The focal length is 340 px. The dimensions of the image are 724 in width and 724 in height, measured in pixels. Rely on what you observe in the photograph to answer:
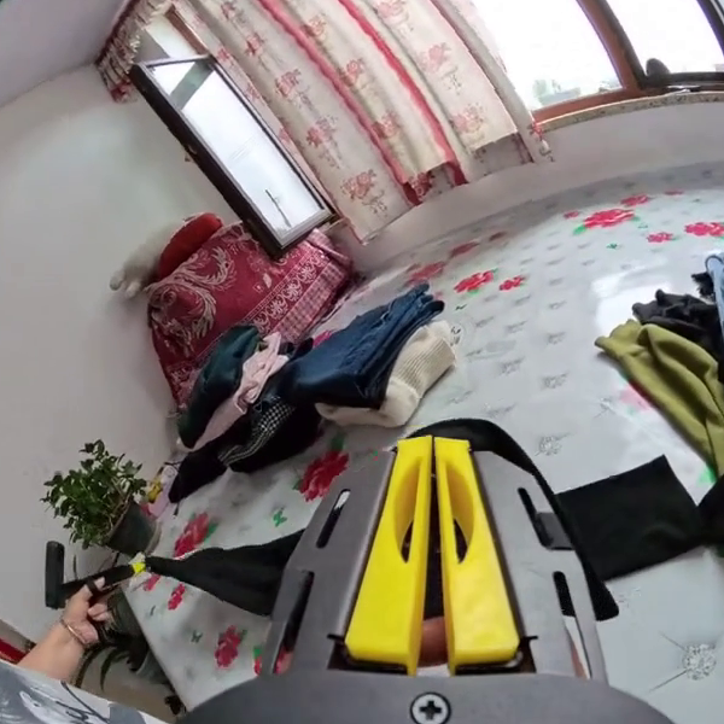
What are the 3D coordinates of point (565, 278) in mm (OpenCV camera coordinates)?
(519, -247, 792)

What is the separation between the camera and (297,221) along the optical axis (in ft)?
6.206

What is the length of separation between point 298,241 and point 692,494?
6.276ft

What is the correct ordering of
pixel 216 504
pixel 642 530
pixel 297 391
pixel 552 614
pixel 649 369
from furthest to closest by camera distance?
pixel 216 504 > pixel 297 391 > pixel 649 369 > pixel 642 530 > pixel 552 614

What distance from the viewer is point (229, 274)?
5.026 ft

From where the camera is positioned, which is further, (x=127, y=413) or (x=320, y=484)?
(x=127, y=413)

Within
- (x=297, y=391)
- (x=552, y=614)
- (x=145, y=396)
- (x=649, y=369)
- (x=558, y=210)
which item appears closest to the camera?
(x=552, y=614)

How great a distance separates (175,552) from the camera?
0.894 meters

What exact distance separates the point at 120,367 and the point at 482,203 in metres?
1.881

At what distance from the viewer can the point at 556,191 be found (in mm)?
1311

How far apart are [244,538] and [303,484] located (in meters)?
0.203

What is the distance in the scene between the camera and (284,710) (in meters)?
0.034

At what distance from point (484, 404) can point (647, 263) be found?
58.3 centimetres

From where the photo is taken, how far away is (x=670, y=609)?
0.171 meters

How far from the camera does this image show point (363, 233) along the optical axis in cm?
164.9

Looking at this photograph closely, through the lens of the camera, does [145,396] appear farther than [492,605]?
Yes

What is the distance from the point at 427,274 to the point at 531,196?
0.636 m

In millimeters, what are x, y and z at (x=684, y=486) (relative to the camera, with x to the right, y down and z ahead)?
(374, 123, 256)

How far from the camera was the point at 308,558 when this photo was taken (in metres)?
0.071

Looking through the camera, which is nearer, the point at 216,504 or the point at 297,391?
the point at 297,391

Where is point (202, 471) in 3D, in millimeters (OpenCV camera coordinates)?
(-601, 367, 1143)

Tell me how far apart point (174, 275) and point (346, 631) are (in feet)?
5.521

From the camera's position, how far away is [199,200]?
1818 mm
